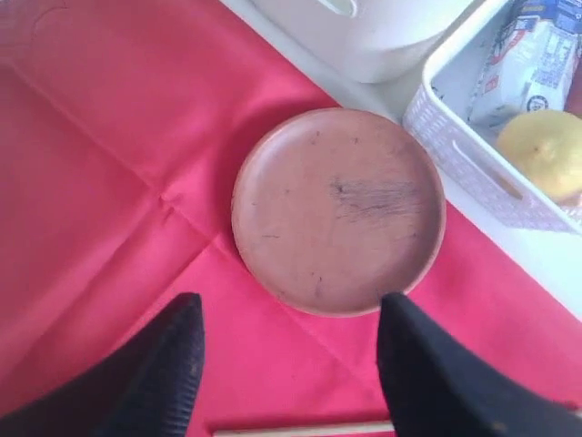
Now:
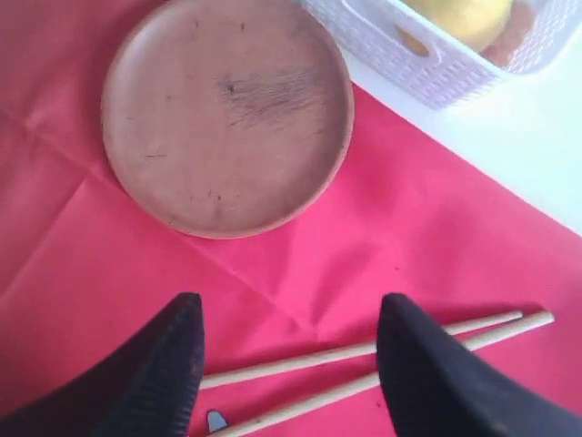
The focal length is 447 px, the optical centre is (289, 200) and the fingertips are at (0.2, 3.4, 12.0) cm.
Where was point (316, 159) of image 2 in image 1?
[407, 260]
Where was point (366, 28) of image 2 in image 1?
[466, 163]
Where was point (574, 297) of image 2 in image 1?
out of view
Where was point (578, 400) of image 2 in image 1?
out of view
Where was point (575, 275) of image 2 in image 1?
out of view
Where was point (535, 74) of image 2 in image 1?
out of view
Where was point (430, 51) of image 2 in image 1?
[524, 198]
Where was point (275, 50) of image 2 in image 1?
[382, 163]
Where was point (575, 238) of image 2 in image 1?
out of view
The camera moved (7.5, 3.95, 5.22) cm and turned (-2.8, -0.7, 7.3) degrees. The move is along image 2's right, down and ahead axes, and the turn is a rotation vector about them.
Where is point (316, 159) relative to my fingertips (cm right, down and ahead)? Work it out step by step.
Same point in image 1: (407, 260)
Lens distortion: small
Corrected for the turn = (407, 260) rotated by (2.8, 0.7, -7.3) degrees = (418, 222)
Disparity in x = 418 − 316 = 102 px
Pixels from centre = 418 − 289 = 129 px
Depth = (focal length × move right − pixels from centre × move ahead) ÷ disparity = (447 × 7.5 − 129 × 5.22) ÷ 102 = (3352.5 − 673.38) ÷ 102 = 2679.12 ÷ 102 = 26.3 cm
Right of the camera = (x − centre x) × depth ÷ focal length = (316 − 289) × 26.3 ÷ 447 = 1.6 cm
Down from the camera = (y − centre y) × depth ÷ focal length = (159 − 200) × 26.3 ÷ 447 = -2.4 cm
From the fingertips = (right, down, depth) − fingertips = (1.6, -2.4, 26.3) − (0.2, 3.4, 12.0) = (1.4, -5.8, 14.3) cm
If I closed now, would that point be between the fingertips? no
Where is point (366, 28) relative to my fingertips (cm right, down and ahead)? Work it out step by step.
Same point in image 1: (466, 163)
Lens distortion: small
Corrected for the turn = (466, 163) rotated by (2.8, 0.7, -7.3) degrees = (466, 118)
Disparity in x = 466 − 366 = 100 px
Pixels from centre = 466 − 289 = 177 px
Depth = (focal length × move right − pixels from centre × move ahead) ÷ disparity = (447 × 7.5 − 177 × 5.22) ÷ 100 = (3352.5 − 923.94) ÷ 100 = 2428.56 ÷ 100 = 24.3 cm
Right of the camera = (x − centre x) × depth ÷ focal length = (366 − 289) × 24.3 ÷ 447 = 4.2 cm
Down from the camera = (y − centre y) × depth ÷ focal length = (28 − 200) × 24.3 ÷ 447 = -9.4 cm
From the fingertips = (right, down, depth) − fingertips = (4.2, -9.4, 24.3) − (0.2, 3.4, 12.0) = (4.0, -12.8, 12.3) cm
If I closed now, would that point be between the fingertips? no
